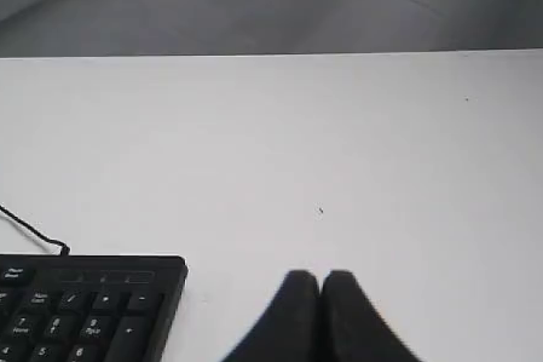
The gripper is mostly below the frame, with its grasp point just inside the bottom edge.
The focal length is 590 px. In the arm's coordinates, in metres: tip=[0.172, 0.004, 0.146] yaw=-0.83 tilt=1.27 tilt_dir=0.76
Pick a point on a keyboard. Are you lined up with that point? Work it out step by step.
Keyboard: at (45, 344)
Spot straight below the gripper: below the picture
Error right in the picture ~ -0.145 m
Error up in the picture ~ 0.122 m
Picture right, in the arm's axes = (cos(yaw), sin(yaw)) = (cos(-0.83), sin(-0.83)) = (0.675, -0.738)
Picture up, in the arm's axes = (-sin(yaw), cos(yaw)) = (0.738, 0.675)
Move = error right * picture right + error up * picture up = -0.145 * (0.675, -0.738) + 0.122 * (0.738, 0.675) = (-0.008, 0.189) m
New position = tip + move = (0.172, 0.004) + (-0.008, 0.189) = (0.164, 0.193) m
Length of the move = sqrt((-0.008)**2 + 0.189**2) = 0.189 m
Lined up (within 0.02 m)? 0.189 >= 0.02, so no
